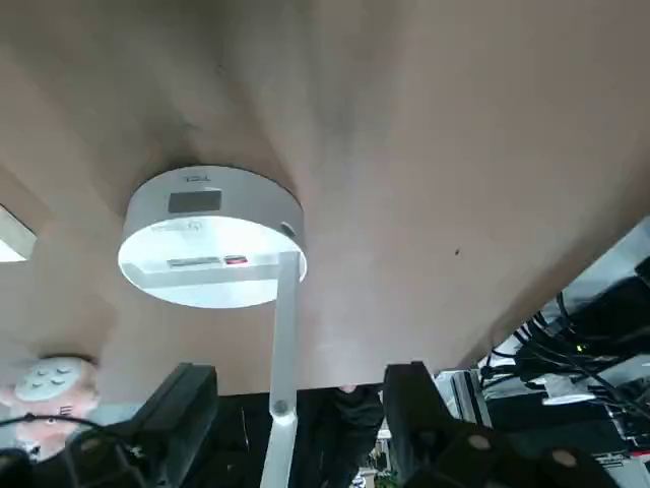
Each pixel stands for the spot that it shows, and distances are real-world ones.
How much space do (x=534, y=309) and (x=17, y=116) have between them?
0.508 metres

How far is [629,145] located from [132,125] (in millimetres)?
292

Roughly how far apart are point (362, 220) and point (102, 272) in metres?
0.212

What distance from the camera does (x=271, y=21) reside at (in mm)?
162

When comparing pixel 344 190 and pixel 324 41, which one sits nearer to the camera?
pixel 324 41

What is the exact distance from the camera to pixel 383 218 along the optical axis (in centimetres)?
28.5

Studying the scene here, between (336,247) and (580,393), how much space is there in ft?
1.615

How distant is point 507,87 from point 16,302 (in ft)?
1.350

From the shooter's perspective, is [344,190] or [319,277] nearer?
[344,190]

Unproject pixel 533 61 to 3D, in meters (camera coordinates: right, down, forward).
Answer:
(0.100, -0.091, 0.189)

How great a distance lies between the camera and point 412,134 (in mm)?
221

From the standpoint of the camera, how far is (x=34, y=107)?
185 millimetres

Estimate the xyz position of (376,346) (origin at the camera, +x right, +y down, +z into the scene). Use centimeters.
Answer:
(6.4, 13.1, 52.7)

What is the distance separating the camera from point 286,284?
232 mm

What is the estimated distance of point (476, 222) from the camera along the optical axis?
0.300 m

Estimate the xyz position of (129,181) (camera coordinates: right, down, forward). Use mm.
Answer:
(-118, -40, 231)

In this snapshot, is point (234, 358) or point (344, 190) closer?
point (344, 190)

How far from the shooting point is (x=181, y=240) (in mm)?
225

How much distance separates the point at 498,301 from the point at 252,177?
0.328 meters

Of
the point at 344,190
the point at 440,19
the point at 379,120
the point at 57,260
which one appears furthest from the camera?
the point at 57,260

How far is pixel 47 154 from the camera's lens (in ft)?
0.684

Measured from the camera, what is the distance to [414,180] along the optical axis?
0.832ft

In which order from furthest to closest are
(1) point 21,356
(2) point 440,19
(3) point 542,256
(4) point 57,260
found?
(1) point 21,356
(3) point 542,256
(4) point 57,260
(2) point 440,19
